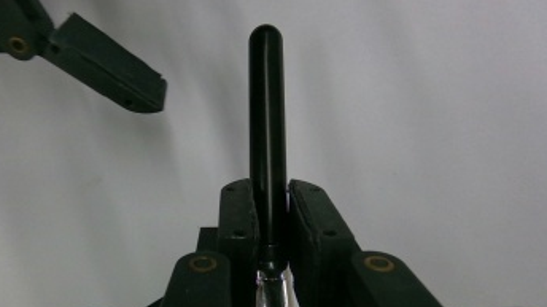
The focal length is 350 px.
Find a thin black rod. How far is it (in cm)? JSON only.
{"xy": [266, 81], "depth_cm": 9.2}
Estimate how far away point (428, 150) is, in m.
0.16
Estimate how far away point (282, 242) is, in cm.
9.2
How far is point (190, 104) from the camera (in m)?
0.17
